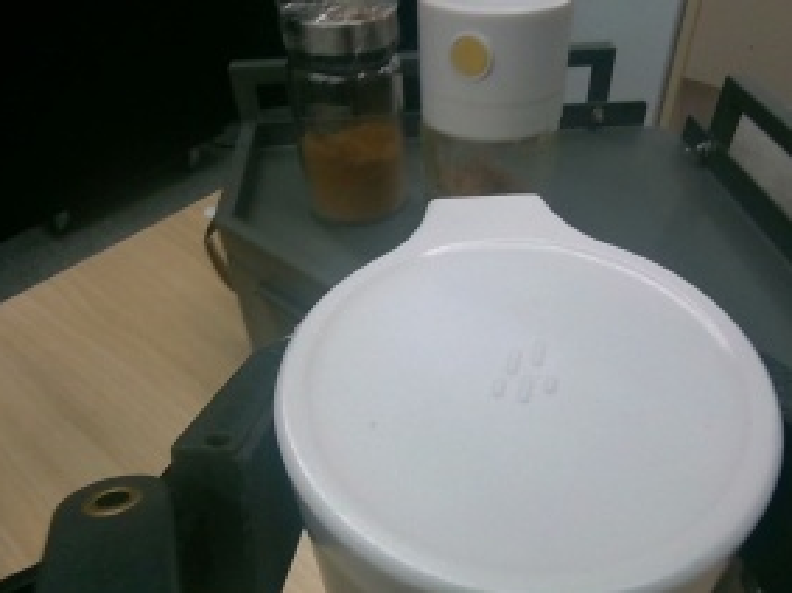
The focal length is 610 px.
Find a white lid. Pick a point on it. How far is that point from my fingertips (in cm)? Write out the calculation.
Where the fingertips would meet: pixel (497, 371), depth ~ 11.2 cm
White lid: pixel (530, 415), depth ~ 7.4 cm
Forward = object depth - fingertip depth = 7.4 - 11.2 = -3.8 cm
Right of the fingertips ~ 0.1 cm
Down from the fingertips ~ 0.3 cm
Total distance = sqrt(forward**2 + right**2 + down**2) = sqrt((-3.8)**2 + 0.1**2 + 0.3**2) = 3.8 cm
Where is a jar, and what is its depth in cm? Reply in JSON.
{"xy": [337, 34], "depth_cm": 26.4}
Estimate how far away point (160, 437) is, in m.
0.40
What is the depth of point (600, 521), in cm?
6.4
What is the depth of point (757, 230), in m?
0.36
